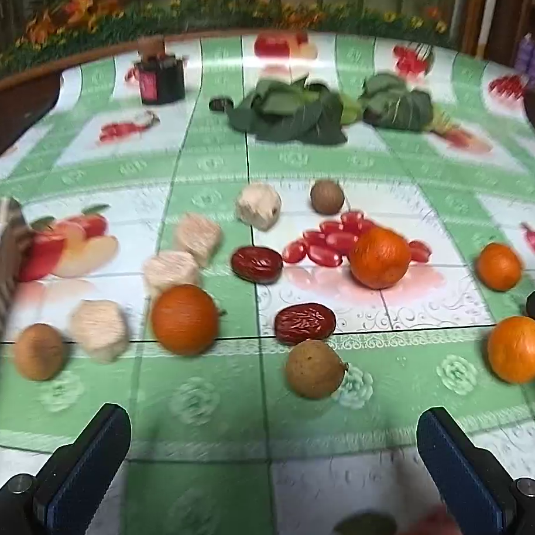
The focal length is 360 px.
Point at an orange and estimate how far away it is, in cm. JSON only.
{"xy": [380, 260], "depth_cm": 17.5}
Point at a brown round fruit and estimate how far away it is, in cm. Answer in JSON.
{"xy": [38, 347], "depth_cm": 14.0}
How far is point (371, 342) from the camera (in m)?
0.174
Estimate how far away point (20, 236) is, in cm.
19.1
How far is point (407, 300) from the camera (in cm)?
19.1
